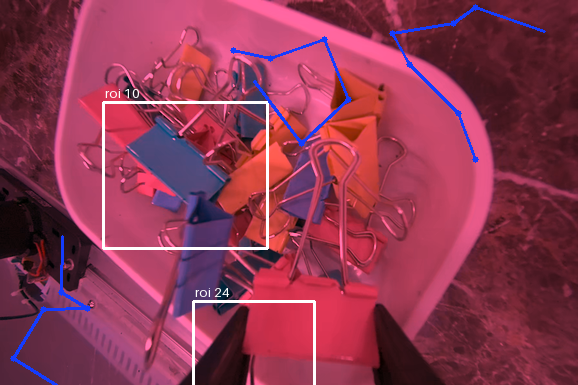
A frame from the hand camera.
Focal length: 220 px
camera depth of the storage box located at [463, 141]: 0.081 meters.
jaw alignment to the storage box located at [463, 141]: 0.057 meters right / 0.068 meters up.
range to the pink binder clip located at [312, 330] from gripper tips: 0.016 meters.
